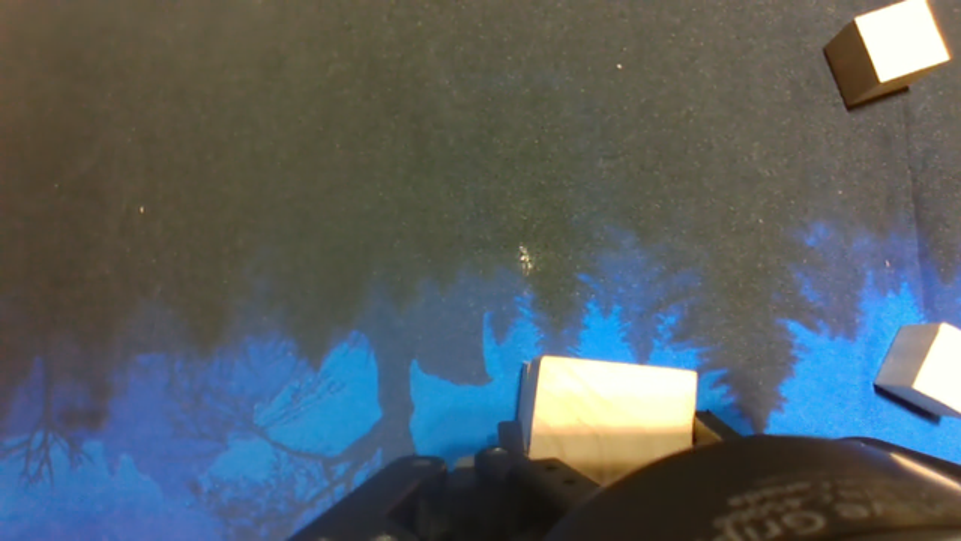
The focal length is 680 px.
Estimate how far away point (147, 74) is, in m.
0.317
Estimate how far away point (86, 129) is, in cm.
31.4
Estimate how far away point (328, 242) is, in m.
0.306
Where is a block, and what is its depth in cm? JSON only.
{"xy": [886, 50], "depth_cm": 28.1}
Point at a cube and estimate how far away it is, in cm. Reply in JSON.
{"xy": [919, 376], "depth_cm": 26.8}
